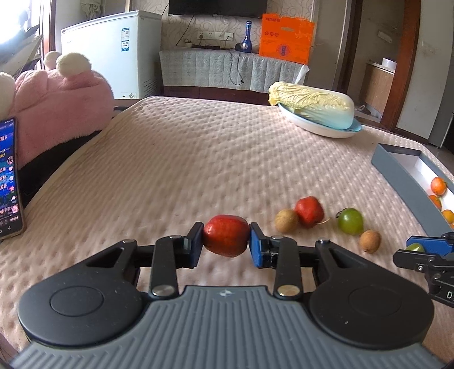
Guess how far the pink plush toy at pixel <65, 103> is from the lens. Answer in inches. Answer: About 9.0 inches.
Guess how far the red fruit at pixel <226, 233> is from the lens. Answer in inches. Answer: About 5.2 inches.
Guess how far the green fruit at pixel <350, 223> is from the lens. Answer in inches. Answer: About 7.5 inches.
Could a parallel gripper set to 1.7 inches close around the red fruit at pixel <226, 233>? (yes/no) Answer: Yes.
